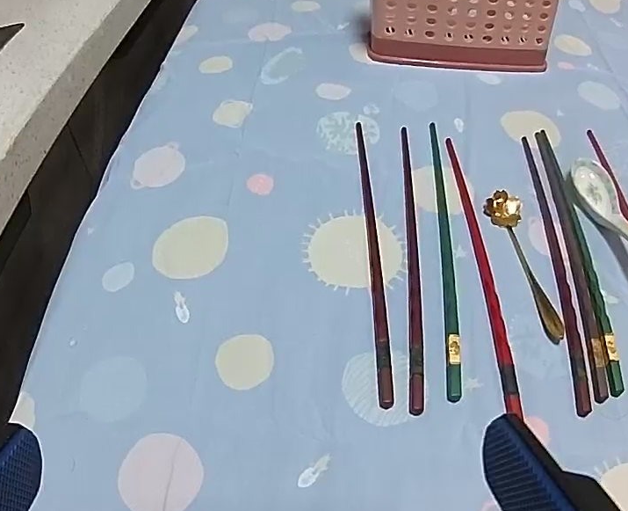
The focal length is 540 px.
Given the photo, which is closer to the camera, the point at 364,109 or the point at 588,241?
the point at 588,241

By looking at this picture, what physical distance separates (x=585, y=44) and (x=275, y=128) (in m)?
0.388

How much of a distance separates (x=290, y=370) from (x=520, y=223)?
19.2 cm

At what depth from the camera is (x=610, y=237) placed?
0.351 meters

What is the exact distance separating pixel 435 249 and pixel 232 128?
0.193m

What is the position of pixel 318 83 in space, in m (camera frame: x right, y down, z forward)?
(0.006, -0.154, 0.469)

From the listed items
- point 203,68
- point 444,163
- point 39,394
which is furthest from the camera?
point 203,68

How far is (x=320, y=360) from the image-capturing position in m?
0.299

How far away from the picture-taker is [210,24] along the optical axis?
1.856ft

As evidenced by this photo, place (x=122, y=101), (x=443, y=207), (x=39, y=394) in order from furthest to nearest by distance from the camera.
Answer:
1. (x=122, y=101)
2. (x=443, y=207)
3. (x=39, y=394)

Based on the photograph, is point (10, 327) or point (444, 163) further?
point (444, 163)

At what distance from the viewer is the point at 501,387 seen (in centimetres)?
28.4

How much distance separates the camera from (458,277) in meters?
0.334

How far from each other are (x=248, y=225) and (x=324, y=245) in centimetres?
5.4

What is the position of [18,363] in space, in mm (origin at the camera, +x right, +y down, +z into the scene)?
(-215, 80, 348)

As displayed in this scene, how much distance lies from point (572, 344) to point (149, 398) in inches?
9.80

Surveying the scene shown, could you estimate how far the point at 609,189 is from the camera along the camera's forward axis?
0.372 metres

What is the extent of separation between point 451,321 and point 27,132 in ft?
1.097

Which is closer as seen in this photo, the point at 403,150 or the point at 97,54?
the point at 403,150

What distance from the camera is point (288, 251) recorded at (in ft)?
1.142

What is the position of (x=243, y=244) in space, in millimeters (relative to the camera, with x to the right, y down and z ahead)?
(-46, -8, 353)

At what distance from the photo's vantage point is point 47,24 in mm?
485

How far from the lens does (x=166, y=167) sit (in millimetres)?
404
